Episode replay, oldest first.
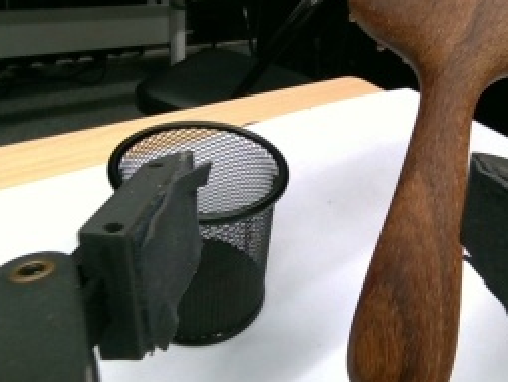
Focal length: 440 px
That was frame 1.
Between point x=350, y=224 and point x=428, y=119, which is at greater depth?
point x=350, y=224
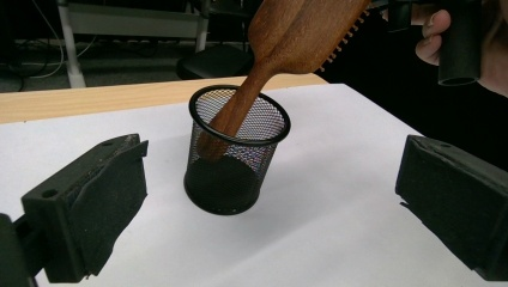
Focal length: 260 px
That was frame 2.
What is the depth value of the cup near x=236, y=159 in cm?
21.2
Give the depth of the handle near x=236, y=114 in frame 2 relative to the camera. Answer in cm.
23.7
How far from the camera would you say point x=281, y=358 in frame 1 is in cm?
25.1
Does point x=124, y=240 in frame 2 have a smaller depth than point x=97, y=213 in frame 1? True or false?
False
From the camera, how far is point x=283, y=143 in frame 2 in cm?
37.3
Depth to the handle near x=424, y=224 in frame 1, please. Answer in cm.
12.1
